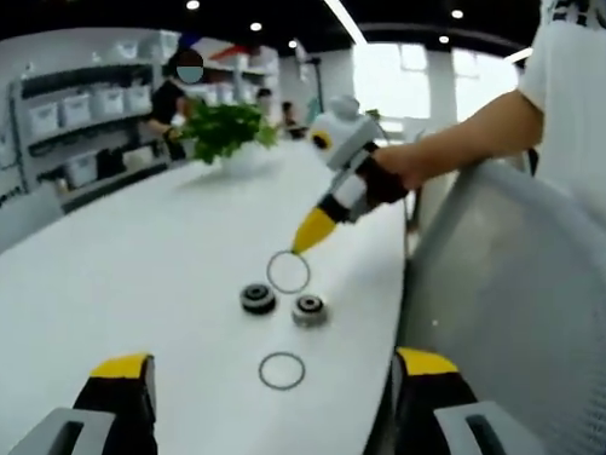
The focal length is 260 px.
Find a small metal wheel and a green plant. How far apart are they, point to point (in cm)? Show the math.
Small metal wheel: pixel (257, 297), depth ~ 29.7 cm
Green plant: pixel (219, 127), depth ~ 81.8 cm
Difference in the image plane ~ 47.2 cm
Depth difference = 81.8 - 29.7 = 52.1 cm
Distance = sqrt(difference in the image plane**2 + depth difference**2) = sqrt(47.2**2 + 52.1**2) = 70.3 cm
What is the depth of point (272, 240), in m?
0.463
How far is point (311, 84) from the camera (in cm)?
435.3
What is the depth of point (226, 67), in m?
2.909
